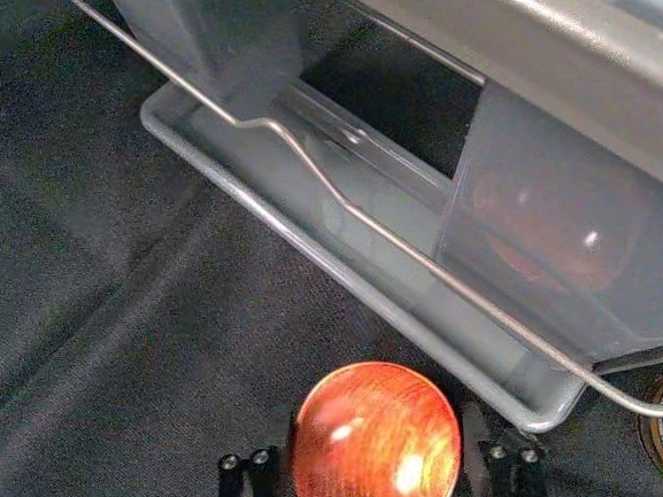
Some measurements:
What's the depth to the spot at (x=549, y=168)? Report lengths in cm. Leave out the unit.
=> 7.9
For this image, is the camera closer to the spot at (x=60, y=88) or not, when compared with the spot at (x=126, y=488)?
=> No.
What's the spatial distance between the spot at (x=549, y=168) and the spot at (x=598, y=272)? Report lengths in cm. Leave out the unit.
=> 2.8
How much distance lies between the spot at (x=126, y=488) and the spot at (x=144, y=65), point to point? Report lengths in cm. Leave out the unit.
=> 21.2
Is the spot at (x=598, y=272) farther from the camera than the spot at (x=323, y=12)?
=> No.
Check whether the distance from the camera to the spot at (x=144, y=65) exceeds 20 cm.
=> Yes.
What's the camera depth reading for the spot at (x=126, y=180)? Report lengths in cm. Leave out the unit.
=> 22.9
